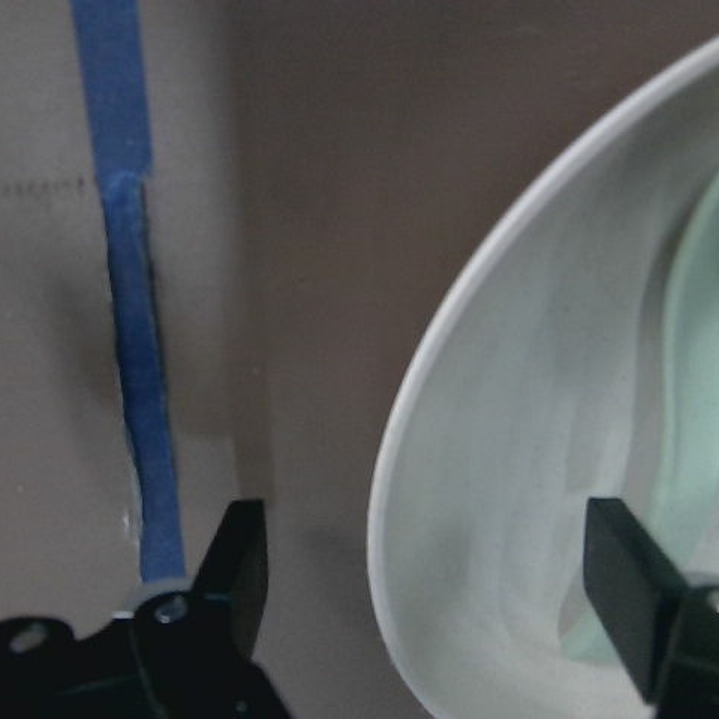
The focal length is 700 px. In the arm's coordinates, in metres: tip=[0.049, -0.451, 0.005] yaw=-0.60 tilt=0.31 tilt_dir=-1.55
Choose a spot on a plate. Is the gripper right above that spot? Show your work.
Plate: at (514, 495)
Where the gripper would land: (420, 509)
Offset right in the image ≈ 0.024 m
Offset up in the image ≈ -0.002 m
Image right, in the arm's axes = (cos(yaw), sin(yaw)) = (cos(-0.60), sin(-0.60)) = (0.825, -0.565)
Image up, in the arm's axes = (-sin(yaw), cos(yaw)) = (0.565, 0.825)
Move = offset right × image right + offset up × image up = 0.024 × (0.825, -0.565) + (-0.002) × (0.565, 0.825) = (0.019, -0.015) m
Goal = tip + move = (0.049, -0.451) + (0.019, -0.015) = (0.068, -0.466) m
Length of the move = √(0.019² + (-0.015)²) = 0.024 m
Lined up (within 0.02 m)? 0.024 ≥ 0.02, so no
